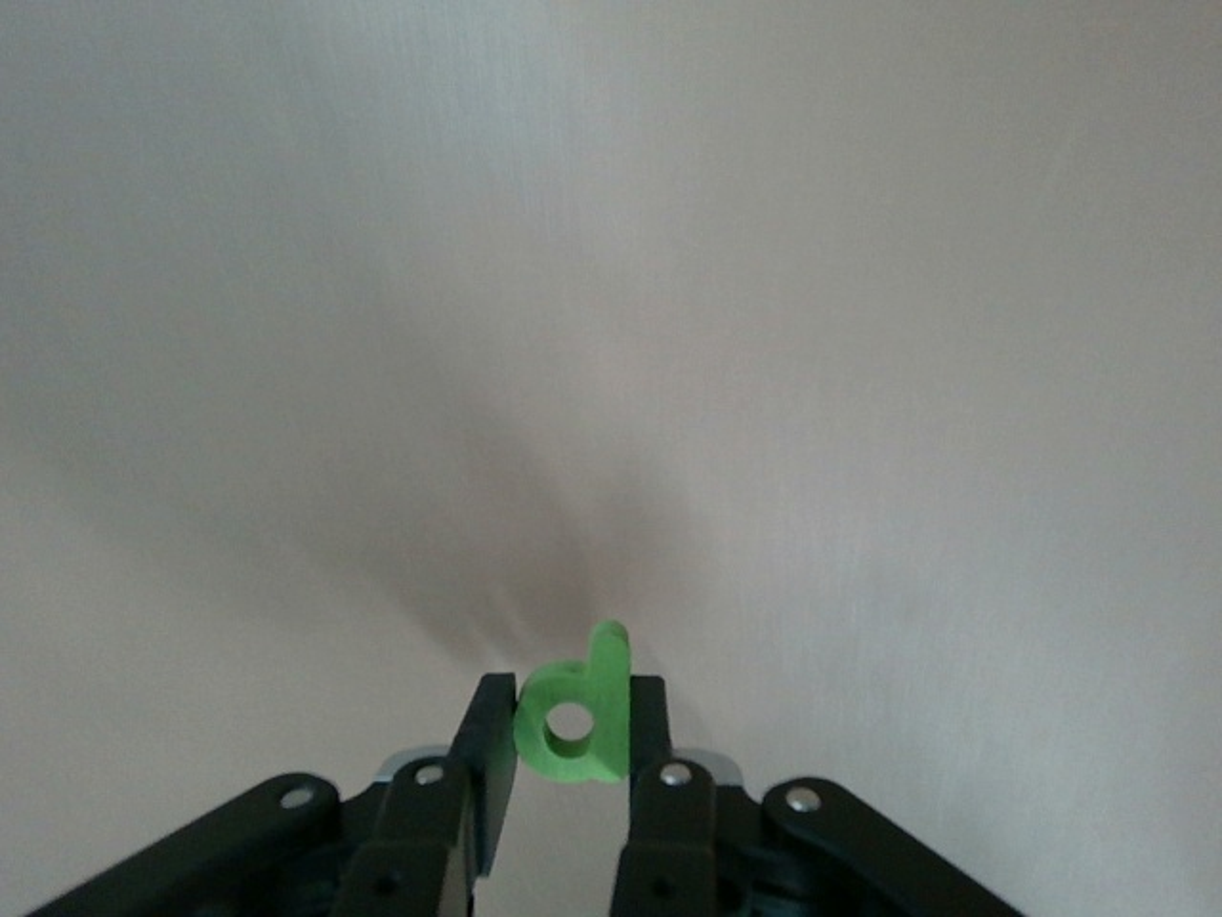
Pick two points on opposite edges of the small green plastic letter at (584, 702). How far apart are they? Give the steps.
True size: about 2.2 cm
Opposite edges: (520, 702), (629, 702)
Size in pixels = 629 - 520 = 109 px
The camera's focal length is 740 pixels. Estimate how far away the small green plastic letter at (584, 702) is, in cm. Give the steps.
Distance from the camera = focal length * true size / size in pixels = 740 * 2.2 / 109 = 14.9 cm
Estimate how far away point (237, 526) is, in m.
0.187
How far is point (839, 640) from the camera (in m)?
0.189
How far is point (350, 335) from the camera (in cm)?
18.1
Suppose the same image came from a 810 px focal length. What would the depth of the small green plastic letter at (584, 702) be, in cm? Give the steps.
Distance from the camera = focal length * true size / size in pixels = 810 * 2.2 / 109 = 16.3 cm
